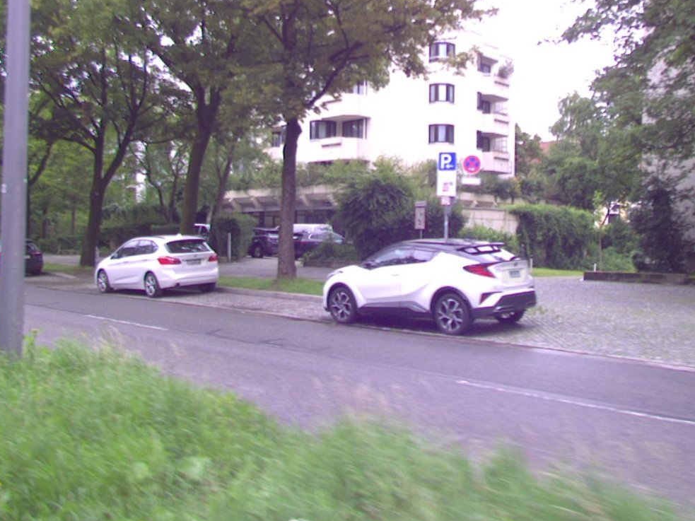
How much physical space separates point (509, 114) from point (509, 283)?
48175 mm

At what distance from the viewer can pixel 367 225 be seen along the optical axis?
27992mm

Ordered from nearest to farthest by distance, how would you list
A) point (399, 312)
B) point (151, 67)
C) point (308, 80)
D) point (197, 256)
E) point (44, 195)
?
point (399, 312) → point (308, 80) → point (197, 256) → point (151, 67) → point (44, 195)

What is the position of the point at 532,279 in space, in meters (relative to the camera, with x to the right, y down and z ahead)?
(3.12, 0.31, 11.71)

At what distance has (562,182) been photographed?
178 ft

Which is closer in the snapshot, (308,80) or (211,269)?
(308,80)

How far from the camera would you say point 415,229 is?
26552 mm

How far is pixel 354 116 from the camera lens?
149 ft

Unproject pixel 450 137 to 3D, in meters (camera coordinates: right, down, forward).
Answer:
(7.27, -8.46, 48.99)

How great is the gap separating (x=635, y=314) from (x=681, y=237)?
964 cm

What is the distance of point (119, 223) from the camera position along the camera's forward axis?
142 ft

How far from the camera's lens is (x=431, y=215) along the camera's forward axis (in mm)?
25802

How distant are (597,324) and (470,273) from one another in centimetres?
261

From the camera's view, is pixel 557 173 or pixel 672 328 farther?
pixel 557 173

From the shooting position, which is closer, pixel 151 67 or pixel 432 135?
pixel 151 67

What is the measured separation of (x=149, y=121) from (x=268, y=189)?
17.0m

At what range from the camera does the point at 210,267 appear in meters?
19.2

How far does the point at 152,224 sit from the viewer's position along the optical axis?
132 ft

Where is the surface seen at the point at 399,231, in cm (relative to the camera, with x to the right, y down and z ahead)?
(200, -108, 2677)

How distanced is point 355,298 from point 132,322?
400 centimetres

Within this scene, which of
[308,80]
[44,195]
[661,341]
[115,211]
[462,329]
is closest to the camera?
[661,341]

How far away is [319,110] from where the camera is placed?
18.6 m

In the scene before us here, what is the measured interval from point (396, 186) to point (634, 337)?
18085 mm
